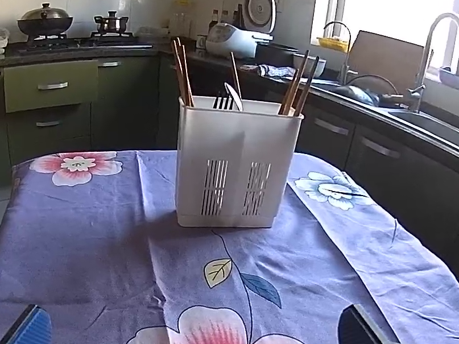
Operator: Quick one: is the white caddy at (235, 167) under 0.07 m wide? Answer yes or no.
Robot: no
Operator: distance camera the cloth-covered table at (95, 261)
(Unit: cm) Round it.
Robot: 38 cm, roughly.
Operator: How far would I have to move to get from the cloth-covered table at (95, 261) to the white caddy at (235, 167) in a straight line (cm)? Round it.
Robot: Just about 20 cm.
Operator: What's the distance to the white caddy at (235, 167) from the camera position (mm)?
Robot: The camera is 412 mm from the white caddy at (235, 167).
